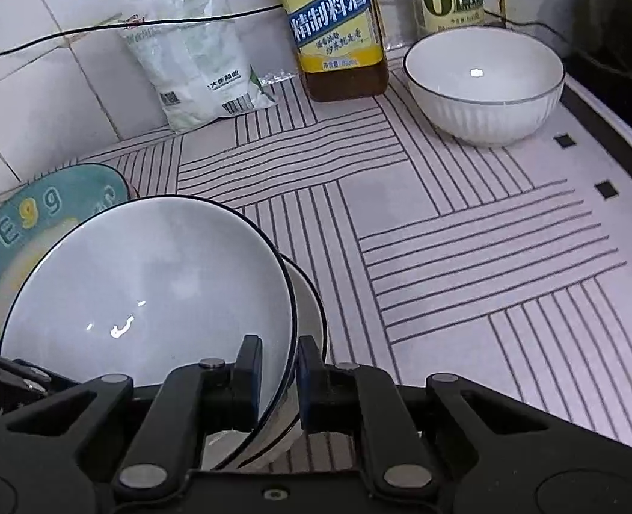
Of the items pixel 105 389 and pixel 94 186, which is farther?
pixel 94 186

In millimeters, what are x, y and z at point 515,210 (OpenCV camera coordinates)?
(130, -29, 272)

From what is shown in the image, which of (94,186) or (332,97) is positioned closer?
(94,186)

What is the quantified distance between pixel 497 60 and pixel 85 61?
0.38 metres

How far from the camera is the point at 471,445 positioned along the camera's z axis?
6.7 centimetres

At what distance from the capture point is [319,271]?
0.28 metres

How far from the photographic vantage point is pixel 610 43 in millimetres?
317

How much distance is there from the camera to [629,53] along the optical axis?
0.961 feet

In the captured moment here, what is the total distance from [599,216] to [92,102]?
0.47 m

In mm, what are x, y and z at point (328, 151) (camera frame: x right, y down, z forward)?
(10, -82, 348)

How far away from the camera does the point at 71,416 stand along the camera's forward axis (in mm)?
75

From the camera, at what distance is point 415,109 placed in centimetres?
35.8

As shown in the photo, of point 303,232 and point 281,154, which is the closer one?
point 303,232

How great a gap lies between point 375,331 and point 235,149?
217mm

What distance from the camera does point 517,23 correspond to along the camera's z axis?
431mm

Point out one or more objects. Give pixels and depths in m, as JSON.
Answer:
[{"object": "ribbed white bowl", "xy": [486, 82], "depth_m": 0.323}, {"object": "white bag", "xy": [197, 52], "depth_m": 0.351}]

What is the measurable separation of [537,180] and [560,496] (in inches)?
10.82

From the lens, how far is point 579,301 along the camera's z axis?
0.22 meters
